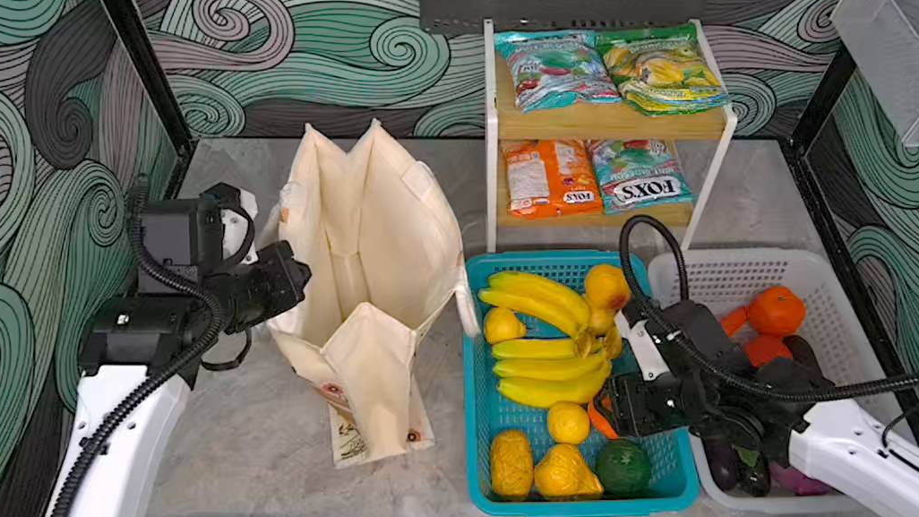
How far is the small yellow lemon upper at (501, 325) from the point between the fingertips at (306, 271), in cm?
31.6
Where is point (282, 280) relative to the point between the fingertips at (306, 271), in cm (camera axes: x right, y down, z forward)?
0.2, -0.5, -10.8
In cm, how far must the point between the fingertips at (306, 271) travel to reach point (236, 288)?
15.0
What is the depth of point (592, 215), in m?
0.92
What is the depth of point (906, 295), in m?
1.00
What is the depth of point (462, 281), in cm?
72.6
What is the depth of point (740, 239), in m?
1.10
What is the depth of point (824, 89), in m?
1.16
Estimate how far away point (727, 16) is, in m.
1.07
